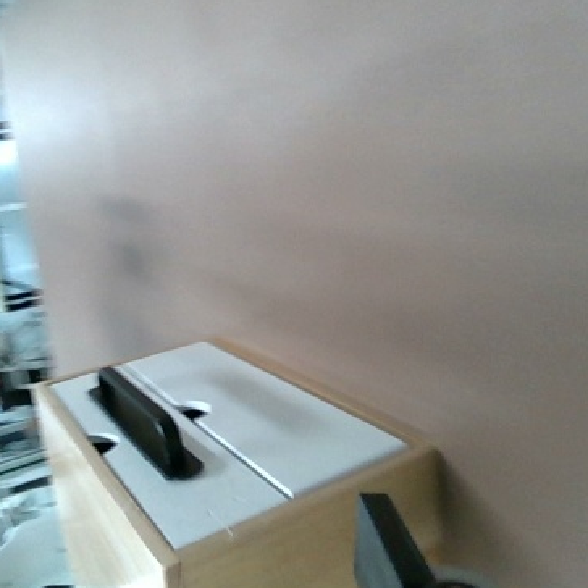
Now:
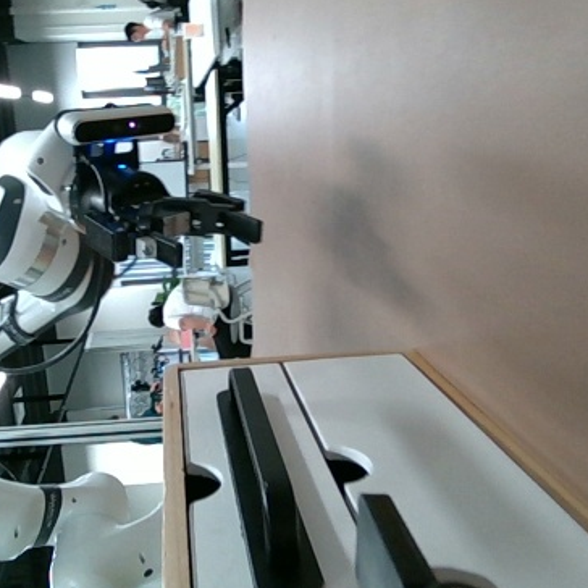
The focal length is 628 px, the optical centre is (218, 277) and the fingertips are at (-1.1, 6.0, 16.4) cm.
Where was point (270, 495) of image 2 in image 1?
[164, 426]
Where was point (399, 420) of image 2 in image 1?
[217, 379]
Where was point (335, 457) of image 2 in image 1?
[183, 409]
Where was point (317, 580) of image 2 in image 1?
[198, 464]
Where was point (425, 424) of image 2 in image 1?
[234, 377]
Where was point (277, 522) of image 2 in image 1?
[172, 439]
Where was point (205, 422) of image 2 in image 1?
[87, 410]
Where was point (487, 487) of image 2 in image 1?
[279, 401]
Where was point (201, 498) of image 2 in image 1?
[107, 451]
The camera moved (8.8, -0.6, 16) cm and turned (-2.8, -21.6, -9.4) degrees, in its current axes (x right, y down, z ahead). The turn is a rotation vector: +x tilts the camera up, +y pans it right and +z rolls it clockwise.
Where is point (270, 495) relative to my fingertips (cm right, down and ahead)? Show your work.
Same point in image 1: (164, 426)
Lens distortion: small
Corrected for the turn = (164, 426) rotated by (2.8, 21.6, 9.4) degrees = (382, 407)
Disparity in x = 382 - 270 = 112 px
Pixels from centre = 382 - 218 = 164 px
Depth = (focal length · move right - pixels from centre · move ahead) / disparity = (628 · 8.8 - 164 · 16) / 112 = (5526.4 - 2624) / 112 = 2902.4 / 112 = 25.9 cm
Right of the camera = (x - centre x) · depth / focal length = (270 - 218) · 25.9 / 628 = 2.1 cm
Down from the camera = (y - centre y) · depth / focal length = (495 - 277) · 25.9 / 628 = 9.0 cm
From the fingertips = (right, down, depth) - fingertips = (2.1, 9.0, 25.9) - (-1.1, 6.0, 16.4) = (3.2, 3.0, 9.5) cm
Would the fingertips close on that exact spot? no
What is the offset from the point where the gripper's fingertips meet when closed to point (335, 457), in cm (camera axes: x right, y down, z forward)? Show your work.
Same point in image 1: (183, 409)
Lens distortion: small
Corrected for the turn = (183, 409) rotated by (2.8, 21.6, 9.4) degrees = (405, 395)
Disparity in x = 405 - 335 = 70 px
Pixels from centre = 405 - 218 = 187 px
Depth = (focal length · move right - pixels from centre · move ahead) / disparity = (628 · 8.8 - 187 · 16) / 70 = (5526.4 - 2992) / 70 = 2534.4 / 70 = 36.2 cm
Right of the camera = (x - centre x) · depth / focal length = (335 - 218) · 36.2 / 628 = 6.7 cm
Down from the camera = (y - centre y) · depth / focal length = (457 - 277) · 36.2 / 628 = 10.4 cm
From the fingertips = (right, down, depth) - fingertips = (6.7, 10.4, 36.2) - (-1.1, 6.0, 16.4) = (7.8, 4.4, 19.8) cm
Would the fingertips close on that exact spot? no
